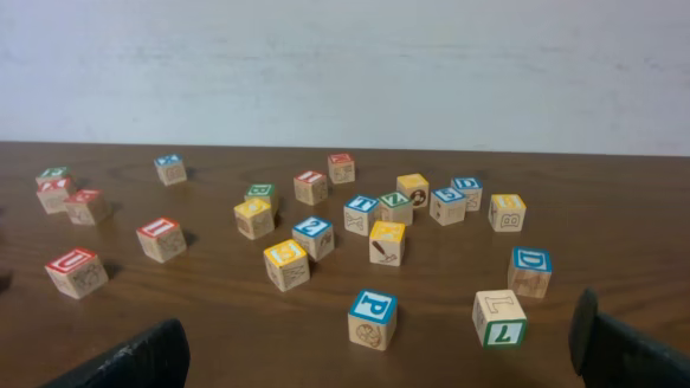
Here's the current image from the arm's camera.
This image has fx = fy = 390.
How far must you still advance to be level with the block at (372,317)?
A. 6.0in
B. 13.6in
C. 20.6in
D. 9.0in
A.
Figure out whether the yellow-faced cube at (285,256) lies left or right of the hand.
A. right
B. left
B.
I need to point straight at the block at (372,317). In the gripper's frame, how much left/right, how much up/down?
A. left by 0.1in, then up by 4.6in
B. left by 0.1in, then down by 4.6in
B.
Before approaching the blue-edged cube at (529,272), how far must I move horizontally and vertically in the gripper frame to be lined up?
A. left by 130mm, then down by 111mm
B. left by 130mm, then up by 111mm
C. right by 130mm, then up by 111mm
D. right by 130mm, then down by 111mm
D.
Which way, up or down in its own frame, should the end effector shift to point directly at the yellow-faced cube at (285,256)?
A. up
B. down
B.
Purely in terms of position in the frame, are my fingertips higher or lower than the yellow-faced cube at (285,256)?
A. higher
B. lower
B.
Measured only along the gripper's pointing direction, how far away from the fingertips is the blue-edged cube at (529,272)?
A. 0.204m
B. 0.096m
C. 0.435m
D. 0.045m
A.
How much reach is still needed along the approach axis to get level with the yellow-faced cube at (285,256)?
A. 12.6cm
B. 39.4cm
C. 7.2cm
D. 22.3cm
D.
